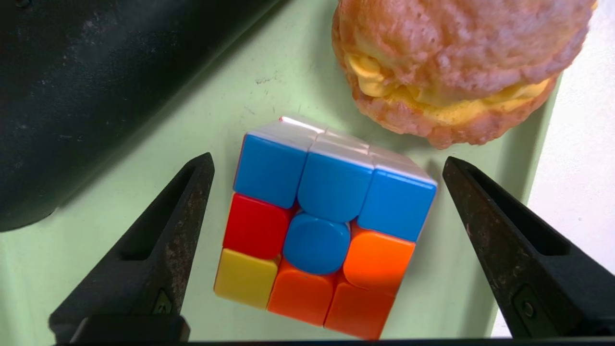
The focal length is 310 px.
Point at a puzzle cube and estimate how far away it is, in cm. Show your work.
Position in the image: (334, 196)
Opposite edges: (232, 198), (413, 252)
Size in pixels = sqrt((413 - 232)**2 + (252 - 198)**2) = 189 px
True size ~ 5.4 cm
Depth = focal length * true size / size in pixels = 310 * 5.4 / 189 = 8.9 cm
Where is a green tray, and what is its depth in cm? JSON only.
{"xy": [276, 77], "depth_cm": 13.5}
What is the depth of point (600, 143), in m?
0.13
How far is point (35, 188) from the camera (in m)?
0.12
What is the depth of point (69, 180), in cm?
13.2
